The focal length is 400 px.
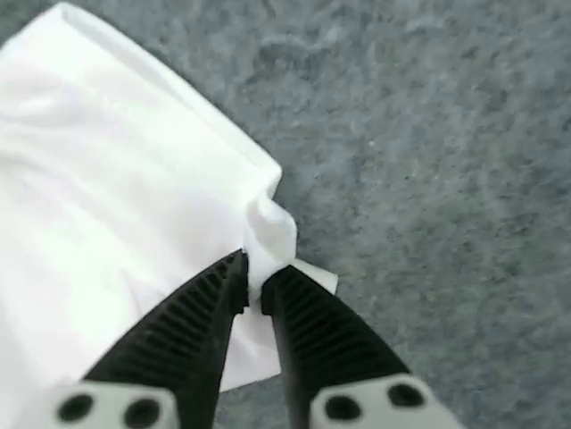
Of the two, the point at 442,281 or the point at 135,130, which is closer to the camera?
the point at 135,130

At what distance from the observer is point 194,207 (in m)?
0.124

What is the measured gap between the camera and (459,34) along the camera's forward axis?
102 millimetres

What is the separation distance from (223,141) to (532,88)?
8.4cm

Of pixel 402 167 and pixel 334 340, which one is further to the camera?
pixel 402 167

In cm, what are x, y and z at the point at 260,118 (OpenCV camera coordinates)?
(-0.6, -2.6, 11.4)

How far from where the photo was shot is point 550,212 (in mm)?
124

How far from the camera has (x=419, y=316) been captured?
147 millimetres

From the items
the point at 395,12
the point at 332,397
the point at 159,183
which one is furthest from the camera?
the point at 159,183

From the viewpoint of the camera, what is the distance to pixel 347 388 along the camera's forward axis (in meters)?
0.079

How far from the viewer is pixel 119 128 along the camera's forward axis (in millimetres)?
116

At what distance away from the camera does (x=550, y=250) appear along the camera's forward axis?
5.16 inches

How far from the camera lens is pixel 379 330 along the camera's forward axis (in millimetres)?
151

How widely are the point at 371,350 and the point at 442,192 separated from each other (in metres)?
0.057

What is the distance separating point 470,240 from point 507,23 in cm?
6.4

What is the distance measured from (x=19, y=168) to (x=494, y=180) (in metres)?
0.142

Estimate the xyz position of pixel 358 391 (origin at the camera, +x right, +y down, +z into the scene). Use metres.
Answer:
(0.015, 0.034, 0.077)

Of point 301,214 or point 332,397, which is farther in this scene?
point 301,214

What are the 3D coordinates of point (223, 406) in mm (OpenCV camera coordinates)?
(-25, 85, 176)

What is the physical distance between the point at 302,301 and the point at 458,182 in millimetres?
59

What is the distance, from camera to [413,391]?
0.077 metres

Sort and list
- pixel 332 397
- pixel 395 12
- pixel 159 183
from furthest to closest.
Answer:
pixel 159 183 → pixel 395 12 → pixel 332 397
